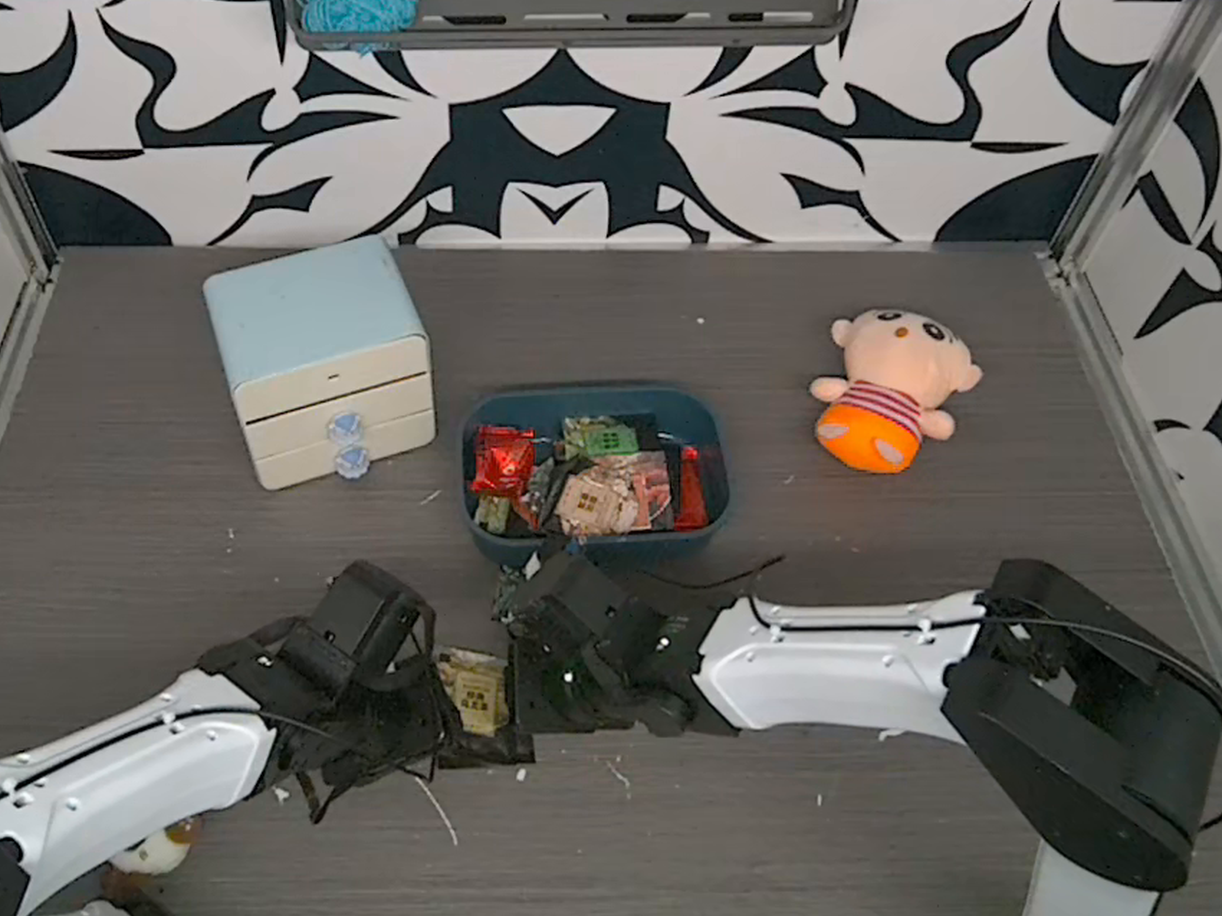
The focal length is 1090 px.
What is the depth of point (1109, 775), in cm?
47.2
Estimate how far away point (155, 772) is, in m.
0.542
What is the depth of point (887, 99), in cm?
112.7
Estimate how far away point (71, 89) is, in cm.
109.7
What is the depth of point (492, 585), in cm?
95.6
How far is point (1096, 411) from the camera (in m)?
1.093
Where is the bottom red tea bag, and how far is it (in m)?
(690, 516), 0.985 m
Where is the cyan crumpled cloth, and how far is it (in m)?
(355, 7), 0.921 m
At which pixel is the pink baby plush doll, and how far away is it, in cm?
(903, 368), 102.5 cm
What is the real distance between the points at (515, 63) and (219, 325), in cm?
39.9
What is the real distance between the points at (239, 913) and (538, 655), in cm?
29.7
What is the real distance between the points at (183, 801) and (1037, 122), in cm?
103.7
